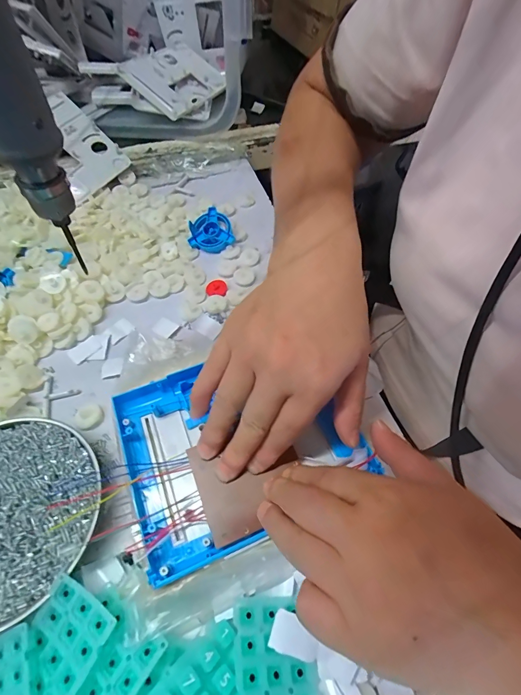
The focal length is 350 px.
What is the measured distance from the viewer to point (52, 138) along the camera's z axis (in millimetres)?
159

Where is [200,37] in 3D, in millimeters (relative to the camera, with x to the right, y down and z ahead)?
(-97, -503, 562)

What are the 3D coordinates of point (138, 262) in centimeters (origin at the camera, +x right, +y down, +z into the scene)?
(-13.8, -9.7, 39.3)

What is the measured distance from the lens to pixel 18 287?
1.130 ft

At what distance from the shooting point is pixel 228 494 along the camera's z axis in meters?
0.239

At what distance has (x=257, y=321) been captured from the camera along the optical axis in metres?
0.206

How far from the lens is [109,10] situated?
557 mm

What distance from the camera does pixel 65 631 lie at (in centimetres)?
20.4

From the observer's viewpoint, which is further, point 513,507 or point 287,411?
point 513,507

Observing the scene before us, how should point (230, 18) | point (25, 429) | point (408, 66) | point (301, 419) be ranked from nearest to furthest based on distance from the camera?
point (301, 419) < point (408, 66) < point (25, 429) < point (230, 18)

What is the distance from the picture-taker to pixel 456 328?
0.726 ft

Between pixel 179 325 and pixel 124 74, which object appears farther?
pixel 124 74

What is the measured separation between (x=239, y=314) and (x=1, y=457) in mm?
207

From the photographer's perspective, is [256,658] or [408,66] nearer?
[256,658]

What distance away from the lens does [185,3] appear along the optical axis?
1.718ft

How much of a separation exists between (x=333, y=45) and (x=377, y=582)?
365 millimetres

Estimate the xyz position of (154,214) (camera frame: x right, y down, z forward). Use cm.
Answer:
(-13.7, -17.1, 44.6)

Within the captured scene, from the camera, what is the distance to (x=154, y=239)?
16.43 inches

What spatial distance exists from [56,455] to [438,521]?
0.838 ft

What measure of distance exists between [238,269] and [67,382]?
209mm

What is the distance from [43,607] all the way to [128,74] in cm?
63.7

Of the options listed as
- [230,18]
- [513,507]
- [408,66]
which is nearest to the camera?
[408,66]

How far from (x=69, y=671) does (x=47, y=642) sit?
0.024m
